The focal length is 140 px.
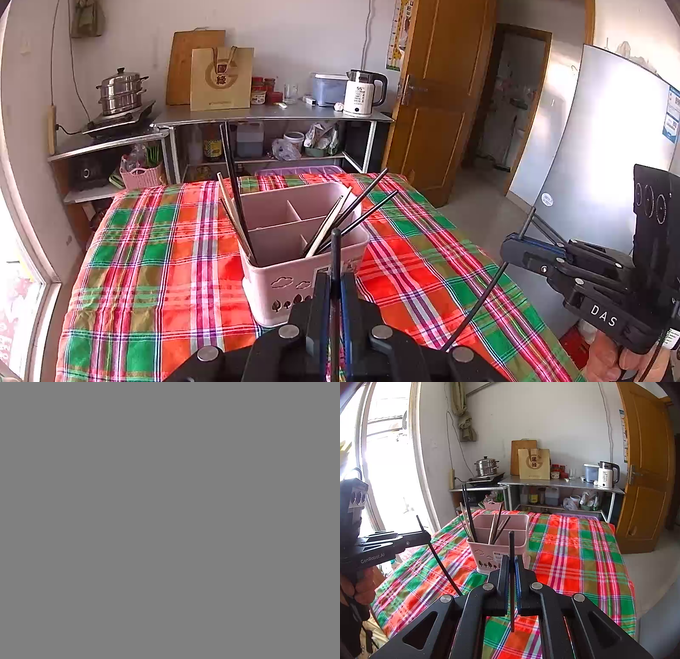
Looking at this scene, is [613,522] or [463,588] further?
[613,522]

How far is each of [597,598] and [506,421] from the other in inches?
72.03

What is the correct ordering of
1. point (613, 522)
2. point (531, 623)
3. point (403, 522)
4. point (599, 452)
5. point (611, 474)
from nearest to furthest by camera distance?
1. point (531, 623)
2. point (611, 474)
3. point (613, 522)
4. point (599, 452)
5. point (403, 522)

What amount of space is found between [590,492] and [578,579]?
122.8cm

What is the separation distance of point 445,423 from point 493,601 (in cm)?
178.8

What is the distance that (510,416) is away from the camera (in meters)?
1.31

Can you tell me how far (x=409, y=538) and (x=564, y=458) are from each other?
5.258 feet

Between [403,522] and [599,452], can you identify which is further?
[403,522]

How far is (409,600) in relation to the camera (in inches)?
10.13

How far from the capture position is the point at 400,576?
33.4 cm

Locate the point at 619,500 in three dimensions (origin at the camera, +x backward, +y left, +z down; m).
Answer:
(-0.956, -1.027, -0.200)

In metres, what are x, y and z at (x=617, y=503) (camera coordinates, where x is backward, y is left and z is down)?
(-0.981, -1.014, -0.166)

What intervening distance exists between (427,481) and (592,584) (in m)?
1.54

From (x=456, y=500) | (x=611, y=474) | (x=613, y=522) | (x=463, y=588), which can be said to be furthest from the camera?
(x=456, y=500)

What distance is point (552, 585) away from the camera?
0.30 meters

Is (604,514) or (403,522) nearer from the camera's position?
(604,514)

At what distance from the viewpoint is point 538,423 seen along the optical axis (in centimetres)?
126.0

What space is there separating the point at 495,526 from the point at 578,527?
38.5cm

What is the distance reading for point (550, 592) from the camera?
70mm

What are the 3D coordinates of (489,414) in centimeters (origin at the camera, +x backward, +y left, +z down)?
(-135.9, 26.0, -138.5)

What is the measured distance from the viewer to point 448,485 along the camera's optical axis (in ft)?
4.78

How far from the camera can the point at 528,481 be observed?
128.5cm

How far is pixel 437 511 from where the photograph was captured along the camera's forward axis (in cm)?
139.0
